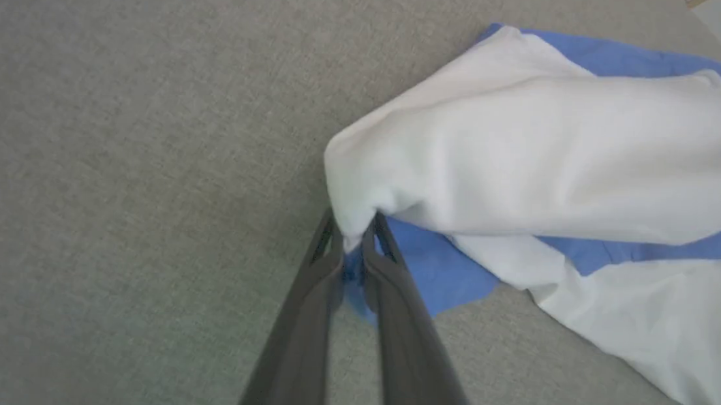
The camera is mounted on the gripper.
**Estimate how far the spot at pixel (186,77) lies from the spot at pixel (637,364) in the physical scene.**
29.5 centimeters

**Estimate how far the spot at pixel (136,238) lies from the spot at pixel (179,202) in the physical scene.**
2.2 centimeters

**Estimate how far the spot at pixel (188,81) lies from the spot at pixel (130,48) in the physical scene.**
2.9 centimeters

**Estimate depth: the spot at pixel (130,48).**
13.4 centimeters

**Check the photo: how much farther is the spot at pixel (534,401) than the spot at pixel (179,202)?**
4.1 centimeters

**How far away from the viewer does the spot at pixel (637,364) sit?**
19.6 centimeters

